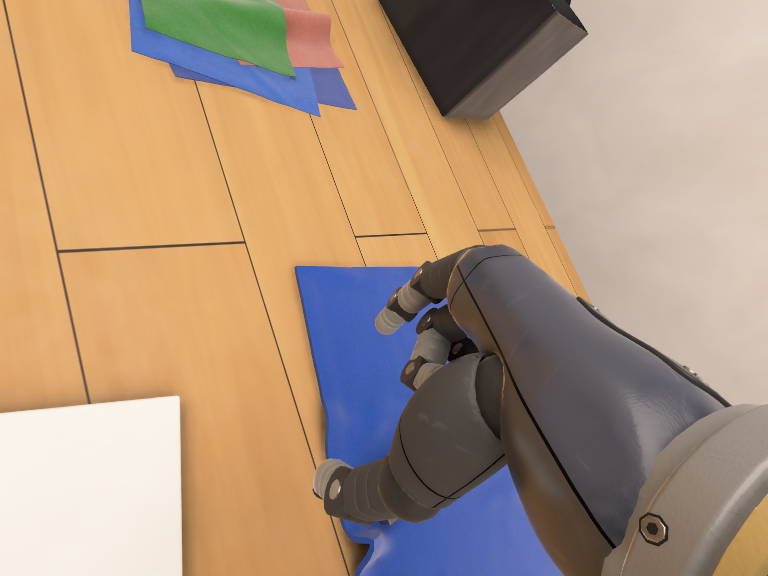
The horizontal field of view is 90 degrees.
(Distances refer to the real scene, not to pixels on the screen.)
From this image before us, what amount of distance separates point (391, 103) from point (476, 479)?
0.60 meters

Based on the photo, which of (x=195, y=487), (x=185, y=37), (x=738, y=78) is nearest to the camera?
(x=195, y=487)

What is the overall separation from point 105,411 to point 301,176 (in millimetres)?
283

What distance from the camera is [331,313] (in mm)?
369

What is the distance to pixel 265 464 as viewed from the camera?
285 millimetres

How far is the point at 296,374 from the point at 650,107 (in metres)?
1.51

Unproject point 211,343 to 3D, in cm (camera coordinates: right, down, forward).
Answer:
(-13.2, 4.3, 29.3)

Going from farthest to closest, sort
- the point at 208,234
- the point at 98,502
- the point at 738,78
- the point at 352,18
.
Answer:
the point at 738,78 > the point at 352,18 > the point at 208,234 > the point at 98,502

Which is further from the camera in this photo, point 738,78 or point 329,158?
point 738,78

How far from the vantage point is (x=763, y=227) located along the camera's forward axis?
1.12 metres

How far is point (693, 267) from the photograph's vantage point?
124.8 cm

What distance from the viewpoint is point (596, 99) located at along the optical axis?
138.0cm

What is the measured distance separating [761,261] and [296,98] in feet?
4.62

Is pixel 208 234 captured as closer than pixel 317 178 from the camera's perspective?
Yes

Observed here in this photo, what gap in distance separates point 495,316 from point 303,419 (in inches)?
10.01

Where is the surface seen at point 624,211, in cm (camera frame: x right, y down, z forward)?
(85.9, -27.3, 136.4)

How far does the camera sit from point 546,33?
579 mm

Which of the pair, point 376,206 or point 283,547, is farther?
point 376,206

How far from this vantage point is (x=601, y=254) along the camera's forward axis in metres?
1.44

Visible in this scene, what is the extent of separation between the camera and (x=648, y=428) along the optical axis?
65mm

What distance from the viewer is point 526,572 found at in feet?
1.32

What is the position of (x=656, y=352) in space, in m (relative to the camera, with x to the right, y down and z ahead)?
(0.057, 0.013, 0.080)

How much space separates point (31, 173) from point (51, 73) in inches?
3.69
